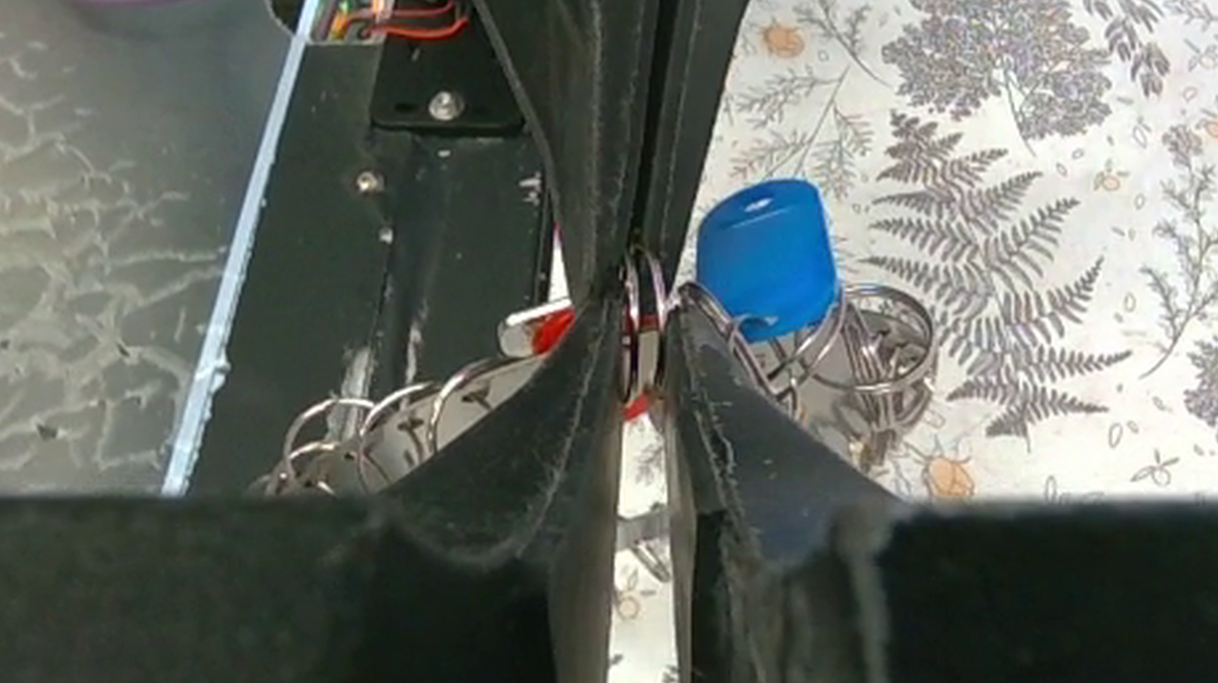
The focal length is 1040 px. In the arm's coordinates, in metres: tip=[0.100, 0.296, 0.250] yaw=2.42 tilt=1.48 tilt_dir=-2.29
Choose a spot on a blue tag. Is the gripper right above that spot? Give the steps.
Blue tag: at (763, 242)
Going straight down, the gripper lands at: (660, 667)
Offset right in the picture ~ 0.019 m
Offset up in the picture ~ 0.014 m
Picture right, in the arm's axes = (cos(yaw), sin(yaw)) = (cos(2.42), sin(2.42)) = (-0.751, 0.661)
Picture up, in the arm's axes = (-sin(yaw), cos(yaw)) = (-0.661, -0.751)
Move = offset right * picture right + offset up * picture up = 0.019 * (-0.751, 0.661) + 0.014 * (-0.661, -0.751) = (-0.024, 0.002) m
Goal = tip + move = (0.100, 0.296) + (-0.024, 0.002) = (0.076, 0.298) m
Distance to move = sqrt((-0.024)**2 + 0.002**2) = 0.024 m
Lined up (within 0.02 m)? 0.024 >= 0.02, so no
